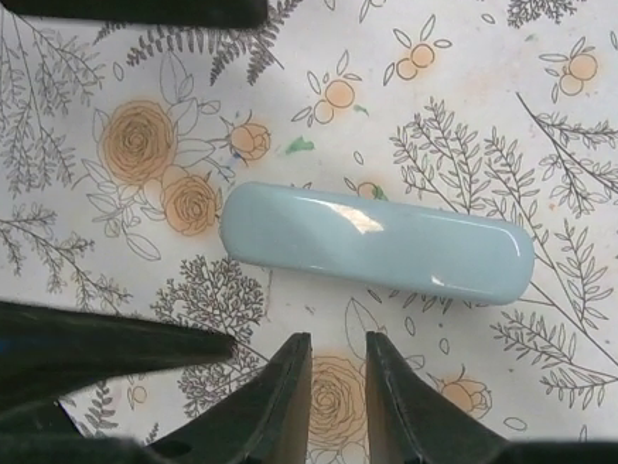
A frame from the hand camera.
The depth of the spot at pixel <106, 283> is 0.265 m.
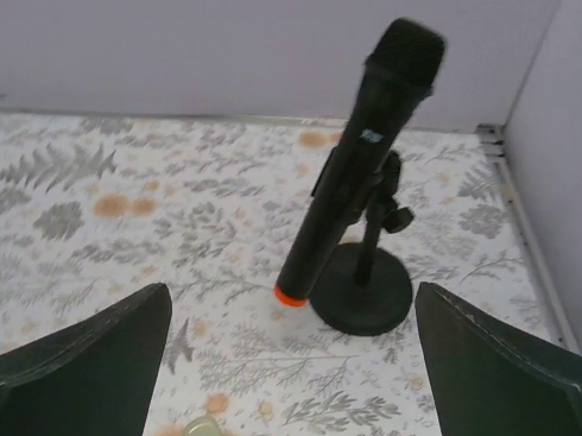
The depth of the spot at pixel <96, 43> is 0.659 m.
